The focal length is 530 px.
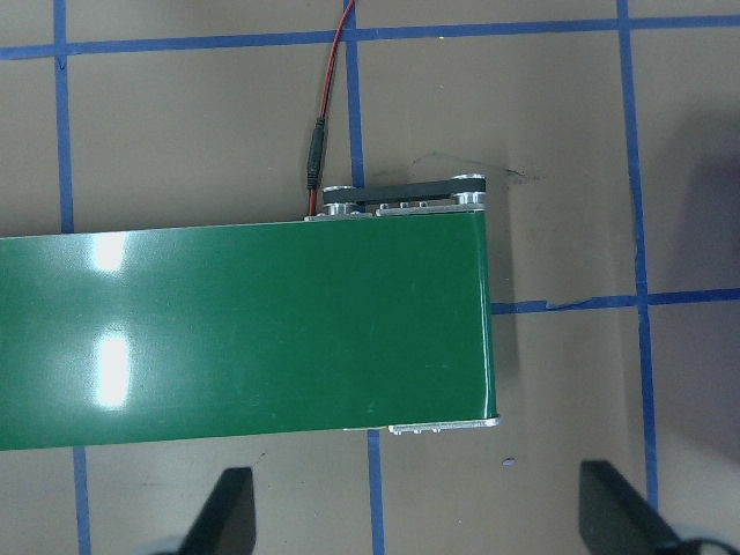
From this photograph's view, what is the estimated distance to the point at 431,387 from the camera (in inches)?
15.15

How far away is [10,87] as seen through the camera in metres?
0.440

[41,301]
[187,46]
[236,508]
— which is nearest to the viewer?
[236,508]

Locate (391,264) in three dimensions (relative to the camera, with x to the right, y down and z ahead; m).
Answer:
(0.010, -0.007, 0.384)

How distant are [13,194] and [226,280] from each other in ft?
0.701

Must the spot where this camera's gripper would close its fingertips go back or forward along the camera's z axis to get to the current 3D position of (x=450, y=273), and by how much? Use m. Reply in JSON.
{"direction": "forward", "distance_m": 0.226}

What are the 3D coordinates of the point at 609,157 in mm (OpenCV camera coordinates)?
(200, -100, 459)

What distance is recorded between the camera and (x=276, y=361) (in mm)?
382

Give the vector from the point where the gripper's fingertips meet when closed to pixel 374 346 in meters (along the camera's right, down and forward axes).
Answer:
(-0.013, -0.008, 0.224)

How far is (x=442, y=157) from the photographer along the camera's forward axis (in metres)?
0.454

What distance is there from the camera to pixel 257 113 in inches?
17.61

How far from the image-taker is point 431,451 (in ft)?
1.484

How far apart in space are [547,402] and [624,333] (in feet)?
0.295

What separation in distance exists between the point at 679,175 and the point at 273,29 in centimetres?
36.9

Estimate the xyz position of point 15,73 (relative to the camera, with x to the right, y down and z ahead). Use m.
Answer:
(-0.300, -0.167, 0.440)

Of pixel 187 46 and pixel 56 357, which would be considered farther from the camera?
pixel 187 46

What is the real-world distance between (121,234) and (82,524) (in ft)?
0.831

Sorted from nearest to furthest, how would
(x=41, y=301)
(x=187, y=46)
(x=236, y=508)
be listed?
(x=236, y=508)
(x=41, y=301)
(x=187, y=46)

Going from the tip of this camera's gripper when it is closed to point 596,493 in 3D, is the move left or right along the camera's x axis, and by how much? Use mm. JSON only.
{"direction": "right", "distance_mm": 44}

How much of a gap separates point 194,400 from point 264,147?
21.0cm

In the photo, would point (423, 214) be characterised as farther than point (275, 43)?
No

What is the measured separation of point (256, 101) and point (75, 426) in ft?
0.935

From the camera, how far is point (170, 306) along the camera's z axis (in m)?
0.380

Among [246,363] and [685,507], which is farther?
[685,507]

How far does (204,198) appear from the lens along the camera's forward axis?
0.445m

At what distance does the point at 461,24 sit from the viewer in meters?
0.454

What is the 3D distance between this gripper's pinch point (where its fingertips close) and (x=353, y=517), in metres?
0.326
